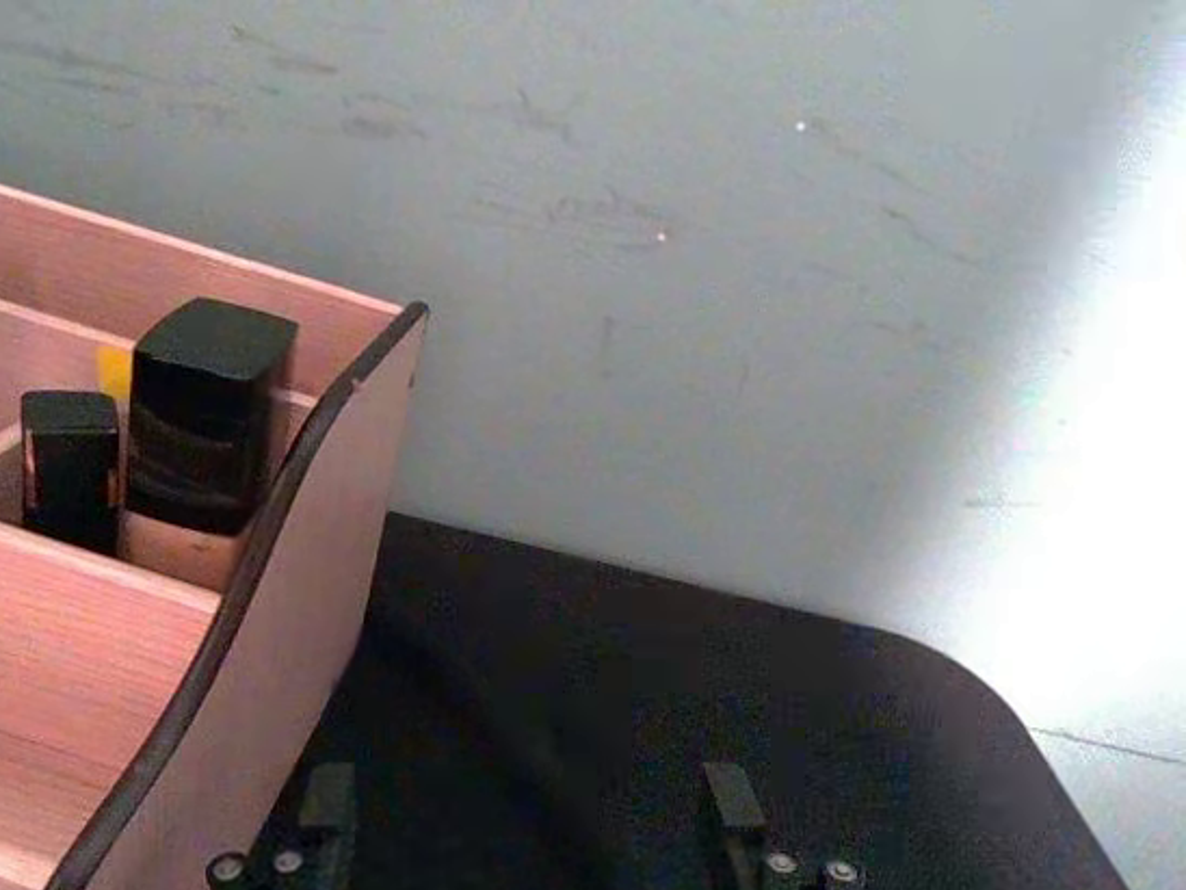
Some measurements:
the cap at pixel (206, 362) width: 2.9 cm
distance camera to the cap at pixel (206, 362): 17.4 cm
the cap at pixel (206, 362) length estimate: 5.2 cm
